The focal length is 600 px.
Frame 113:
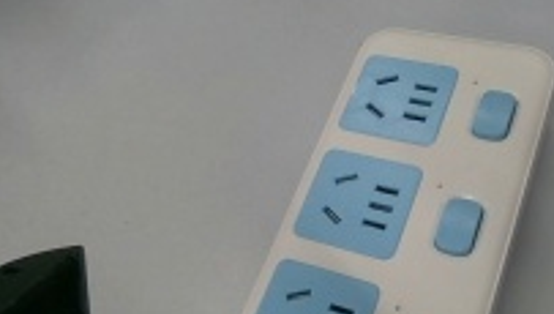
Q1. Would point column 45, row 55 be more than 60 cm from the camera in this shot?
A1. No.

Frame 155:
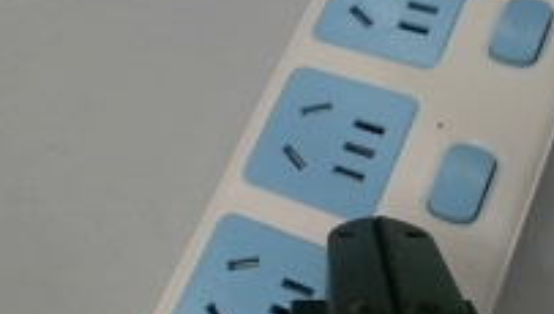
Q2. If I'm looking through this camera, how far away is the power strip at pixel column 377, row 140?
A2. Around 14.0 cm.

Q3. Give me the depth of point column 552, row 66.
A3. Around 13.8 cm.

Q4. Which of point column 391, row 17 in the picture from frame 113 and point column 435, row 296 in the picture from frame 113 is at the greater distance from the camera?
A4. Point column 391, row 17 in the picture from frame 113.

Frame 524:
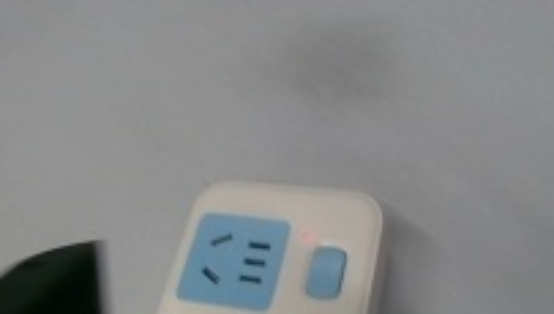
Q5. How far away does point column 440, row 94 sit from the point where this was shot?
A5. Around 25.8 cm.

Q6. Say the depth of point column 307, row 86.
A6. Around 28.0 cm.

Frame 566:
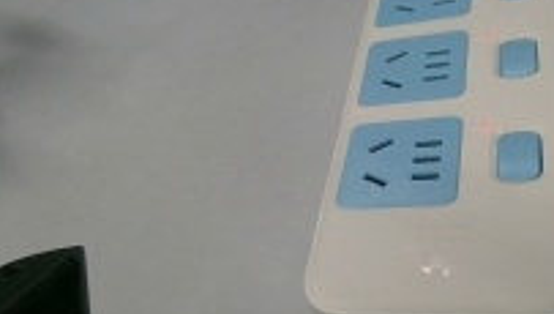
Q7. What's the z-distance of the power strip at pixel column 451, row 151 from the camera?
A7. Around 16.7 cm.

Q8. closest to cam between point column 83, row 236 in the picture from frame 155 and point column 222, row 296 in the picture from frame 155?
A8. Point column 222, row 296 in the picture from frame 155.

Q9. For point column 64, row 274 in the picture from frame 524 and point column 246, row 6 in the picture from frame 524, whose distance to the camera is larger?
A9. Point column 246, row 6 in the picture from frame 524.

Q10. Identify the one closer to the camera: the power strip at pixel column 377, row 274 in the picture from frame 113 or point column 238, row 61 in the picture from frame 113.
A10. The power strip at pixel column 377, row 274 in the picture from frame 113.

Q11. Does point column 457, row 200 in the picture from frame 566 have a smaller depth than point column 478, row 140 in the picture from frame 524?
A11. Yes.

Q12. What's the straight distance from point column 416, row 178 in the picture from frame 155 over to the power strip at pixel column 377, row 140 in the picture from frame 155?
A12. Around 1.3 cm.

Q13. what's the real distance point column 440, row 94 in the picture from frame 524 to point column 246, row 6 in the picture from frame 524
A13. Around 11.9 cm.

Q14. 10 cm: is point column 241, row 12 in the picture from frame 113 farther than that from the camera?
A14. Yes.

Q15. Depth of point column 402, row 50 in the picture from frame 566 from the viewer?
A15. Around 20.6 cm.

